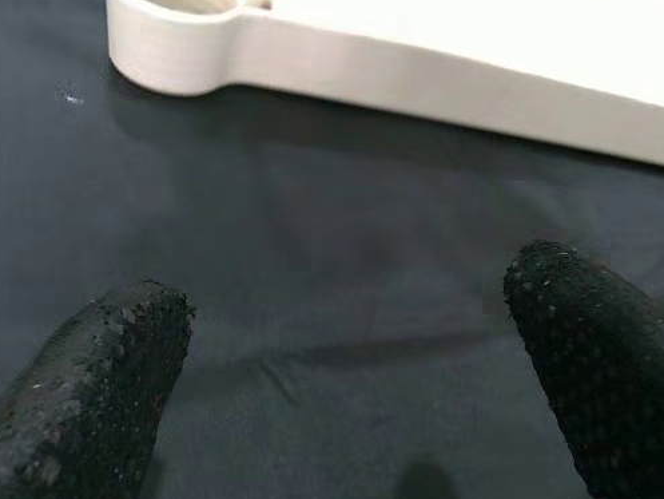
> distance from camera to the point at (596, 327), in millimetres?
Around 76 mm.
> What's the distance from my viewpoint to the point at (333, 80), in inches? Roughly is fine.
Estimated at 10 in.
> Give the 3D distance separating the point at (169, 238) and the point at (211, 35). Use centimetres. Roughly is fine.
Estimated: 9 cm.
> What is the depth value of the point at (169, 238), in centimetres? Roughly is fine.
Approximately 20 cm.
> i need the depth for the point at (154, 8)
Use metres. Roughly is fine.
Approximately 0.22 m.
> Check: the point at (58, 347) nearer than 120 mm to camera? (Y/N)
Y
